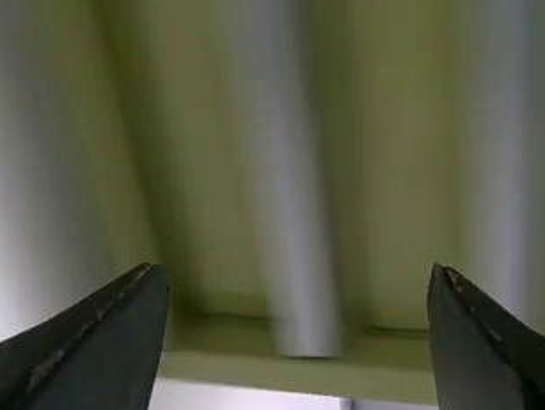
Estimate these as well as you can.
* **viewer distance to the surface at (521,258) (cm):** 18.9
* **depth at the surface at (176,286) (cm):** 24.8
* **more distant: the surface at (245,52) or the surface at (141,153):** surface at (141,153)
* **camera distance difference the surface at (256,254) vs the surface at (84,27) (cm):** 3.5
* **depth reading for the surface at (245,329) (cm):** 24.7
